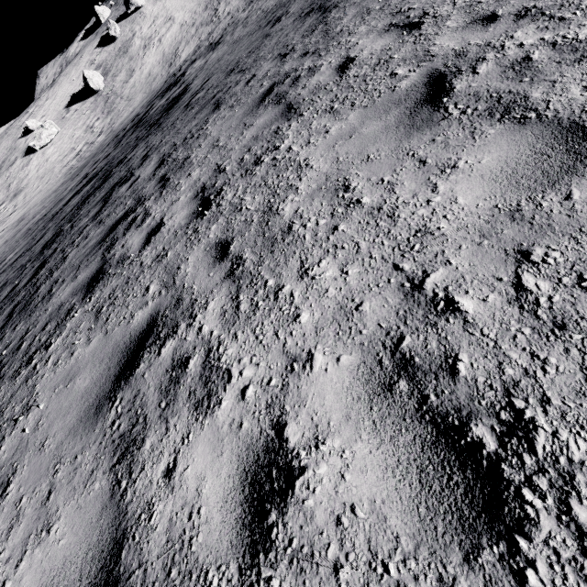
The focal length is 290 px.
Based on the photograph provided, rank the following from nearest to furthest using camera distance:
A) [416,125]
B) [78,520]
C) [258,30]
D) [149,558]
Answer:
[149,558], [78,520], [416,125], [258,30]

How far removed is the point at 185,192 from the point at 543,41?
476cm

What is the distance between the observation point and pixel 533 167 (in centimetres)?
204

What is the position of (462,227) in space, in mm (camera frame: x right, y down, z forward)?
(1166, -452, 2021)

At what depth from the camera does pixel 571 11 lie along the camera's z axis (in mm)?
2805

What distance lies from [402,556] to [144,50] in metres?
49.4

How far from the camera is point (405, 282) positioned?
1.98 meters

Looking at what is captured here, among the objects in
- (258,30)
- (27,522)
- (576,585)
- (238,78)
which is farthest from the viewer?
(258,30)

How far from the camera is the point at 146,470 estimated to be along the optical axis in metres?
2.05

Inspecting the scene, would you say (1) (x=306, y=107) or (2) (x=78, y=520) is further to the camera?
(1) (x=306, y=107)

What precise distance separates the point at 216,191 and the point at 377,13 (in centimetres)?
486

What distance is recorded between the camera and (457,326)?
66.2 inches

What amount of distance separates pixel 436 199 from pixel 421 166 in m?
0.46

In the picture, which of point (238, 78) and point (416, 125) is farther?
point (238, 78)

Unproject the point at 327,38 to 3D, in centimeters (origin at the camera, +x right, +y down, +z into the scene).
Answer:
(73, -544, 625)

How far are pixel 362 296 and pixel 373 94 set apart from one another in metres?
3.07

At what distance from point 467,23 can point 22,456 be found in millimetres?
6825

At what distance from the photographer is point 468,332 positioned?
5.37ft

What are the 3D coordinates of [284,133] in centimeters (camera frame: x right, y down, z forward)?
(-13, -235, 432)

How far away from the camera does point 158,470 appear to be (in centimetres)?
201

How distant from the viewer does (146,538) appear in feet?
5.83

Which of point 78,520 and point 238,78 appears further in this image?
point 238,78

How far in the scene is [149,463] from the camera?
2.07 m
